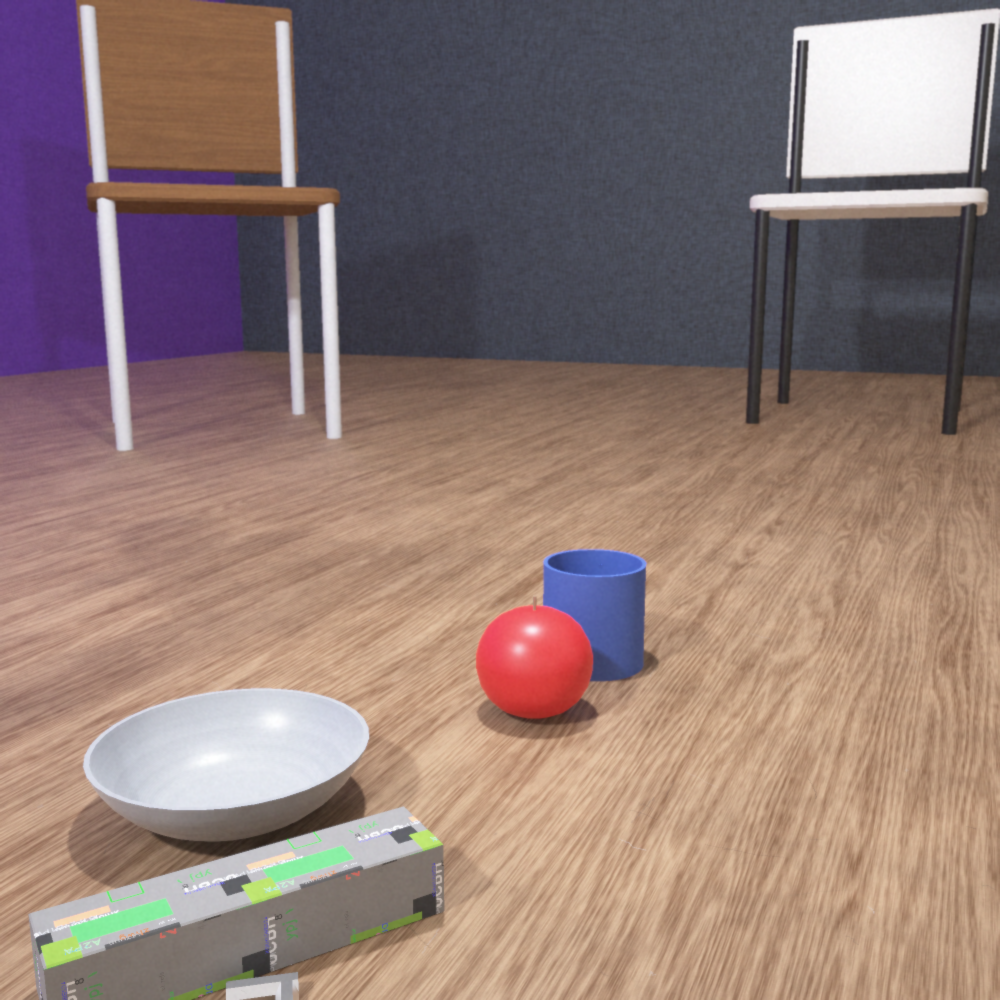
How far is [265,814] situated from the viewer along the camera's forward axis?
0.545 meters

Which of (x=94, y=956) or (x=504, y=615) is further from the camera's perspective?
(x=504, y=615)

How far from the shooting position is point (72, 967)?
16.63 inches

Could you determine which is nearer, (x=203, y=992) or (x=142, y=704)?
(x=203, y=992)

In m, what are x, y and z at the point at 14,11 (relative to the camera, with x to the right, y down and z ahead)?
(-1.466, -1.475, 3.167)

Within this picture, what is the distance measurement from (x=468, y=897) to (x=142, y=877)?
17.1 centimetres

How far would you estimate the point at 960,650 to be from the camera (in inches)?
34.32

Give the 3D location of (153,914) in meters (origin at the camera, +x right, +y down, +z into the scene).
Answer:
(-0.149, 0.178, 0.451)

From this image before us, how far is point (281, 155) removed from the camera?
2242 millimetres

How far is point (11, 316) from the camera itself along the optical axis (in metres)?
3.250

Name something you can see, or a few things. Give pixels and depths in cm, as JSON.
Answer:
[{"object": "box", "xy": [240, 913], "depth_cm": 45.7}]

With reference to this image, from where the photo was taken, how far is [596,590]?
791 millimetres

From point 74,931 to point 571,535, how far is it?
2.857 feet

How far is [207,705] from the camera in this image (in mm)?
675

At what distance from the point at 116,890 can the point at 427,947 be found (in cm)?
14.3

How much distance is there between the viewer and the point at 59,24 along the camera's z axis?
10.899 feet

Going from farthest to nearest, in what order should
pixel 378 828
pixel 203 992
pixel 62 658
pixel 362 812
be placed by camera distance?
pixel 62 658
pixel 362 812
pixel 378 828
pixel 203 992

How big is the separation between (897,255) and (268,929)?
319.9 centimetres
